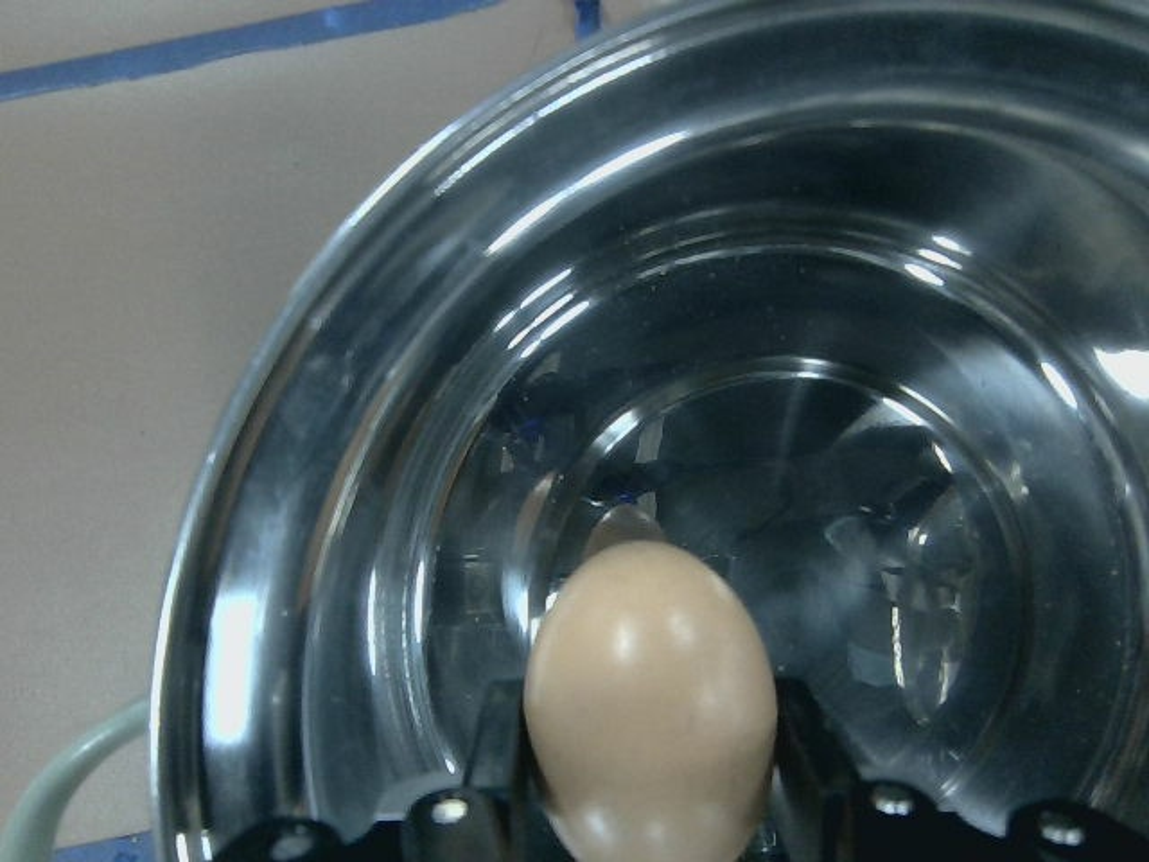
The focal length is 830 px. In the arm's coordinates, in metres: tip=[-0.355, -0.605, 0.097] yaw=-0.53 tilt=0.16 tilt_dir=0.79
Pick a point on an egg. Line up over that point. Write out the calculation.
Egg: at (649, 686)
Spot straight below the gripper: (643, 732)
Offset right in the image ≈ -0.001 m
Offset up in the image ≈ 0.014 m
Image right, in the arm's axes = (cos(yaw), sin(yaw)) = (cos(-0.53), sin(-0.53)) = (0.863, -0.506)
Image up, in the arm's axes = (-sin(yaw), cos(yaw)) = (0.506, 0.863)
Move = offset right × image right + offset up × image up = -0.001 × (0.863, -0.506) + 0.014 × (0.506, 0.863) = (0.006, 0.013) m
New position = tip + move = (-0.355, -0.605) + (0.006, 0.013) = (-0.349, -0.592) m
Length of the move = √(0.006² + 0.013²) = 0.014 m
Already lined up (within 0.02 m)? 0.014 < 0.02, so yes
